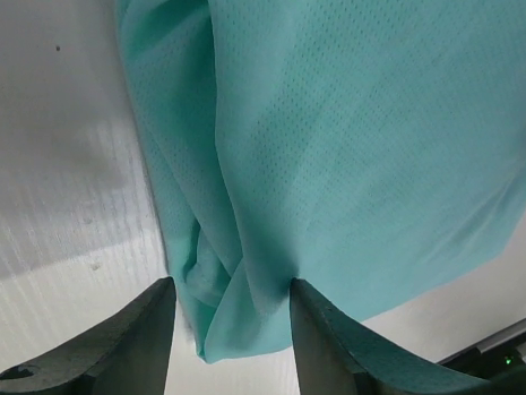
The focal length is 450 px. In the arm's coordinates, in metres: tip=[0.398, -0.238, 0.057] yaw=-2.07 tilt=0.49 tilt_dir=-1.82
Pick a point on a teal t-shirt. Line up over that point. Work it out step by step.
Teal t-shirt: at (352, 118)
Where the gripper would land: (211, 255)
Gap right in the picture: about 0.033 m
Gap up in the picture: about 0.058 m
Picture right, in the arm's axes = (cos(yaw), sin(yaw)) = (cos(-2.07), sin(-2.07)) = (-0.479, -0.878)
Picture up, in the arm's axes = (-sin(yaw), cos(yaw)) = (0.878, -0.479)
Move = gap right * picture right + gap up * picture up = 0.033 * (-0.479, -0.878) + 0.058 * (0.878, -0.479) = (0.035, -0.057) m
New position = tip + move = (0.398, -0.238) + (0.035, -0.057) = (0.433, -0.295) m
Length of the move = sqrt(0.035^2 + (-0.057)^2) = 0.067 m
Lined up to begin with (within 0.02 m)? 0.067 >= 0.02, so no
